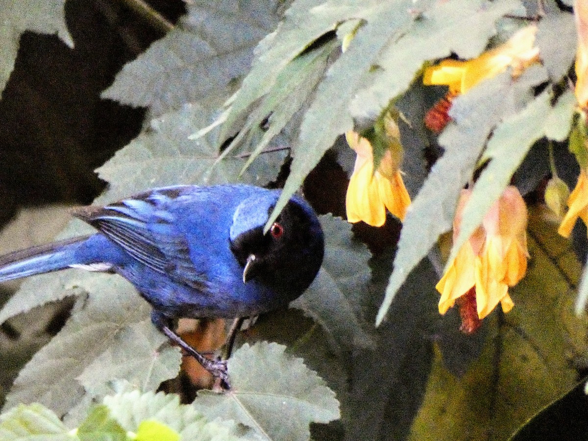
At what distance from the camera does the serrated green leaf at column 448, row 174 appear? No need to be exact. roughly 0.22 m
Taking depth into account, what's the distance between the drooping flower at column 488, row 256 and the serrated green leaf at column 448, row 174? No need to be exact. roughly 0.05 m
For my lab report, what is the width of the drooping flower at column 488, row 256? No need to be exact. roughly 0.02 m
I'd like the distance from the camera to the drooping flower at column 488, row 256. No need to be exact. roughly 0.27 m
